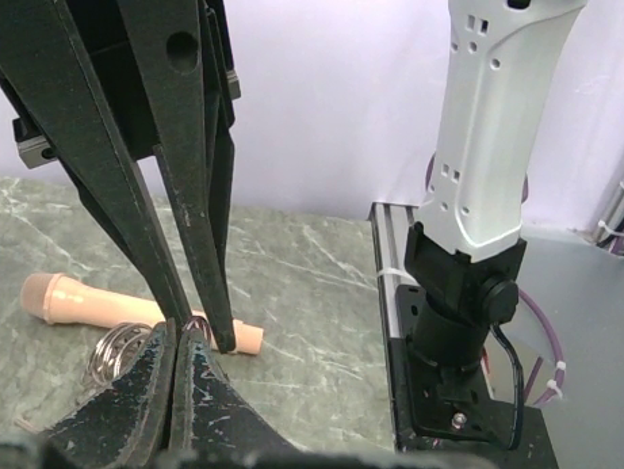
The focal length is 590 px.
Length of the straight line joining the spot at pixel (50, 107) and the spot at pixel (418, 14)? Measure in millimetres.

632 mm

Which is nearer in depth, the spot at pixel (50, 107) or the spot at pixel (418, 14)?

The spot at pixel (50, 107)

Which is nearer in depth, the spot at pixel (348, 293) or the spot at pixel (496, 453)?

The spot at pixel (496, 453)

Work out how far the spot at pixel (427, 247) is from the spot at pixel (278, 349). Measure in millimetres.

171 mm

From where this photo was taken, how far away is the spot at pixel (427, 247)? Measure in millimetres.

499 mm

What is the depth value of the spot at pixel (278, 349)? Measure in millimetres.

562 mm

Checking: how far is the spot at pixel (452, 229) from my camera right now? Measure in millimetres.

463 mm

